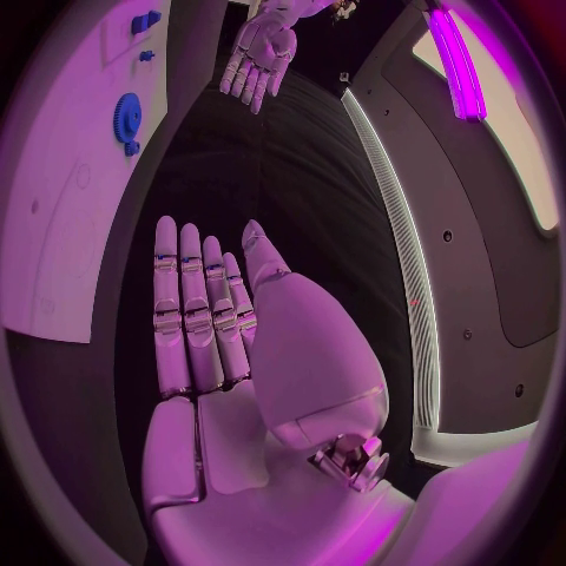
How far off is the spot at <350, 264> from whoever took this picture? Estimated at 87.6 cm.
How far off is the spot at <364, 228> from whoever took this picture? Estimated at 105.3 cm.
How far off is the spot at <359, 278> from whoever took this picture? Estimated at 87.9 cm.
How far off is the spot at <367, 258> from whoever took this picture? Estimated at 96.7 cm.
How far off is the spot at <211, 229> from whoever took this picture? Estimated at 60.4 cm.
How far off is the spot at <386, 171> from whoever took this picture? Estimated at 143.1 cm.
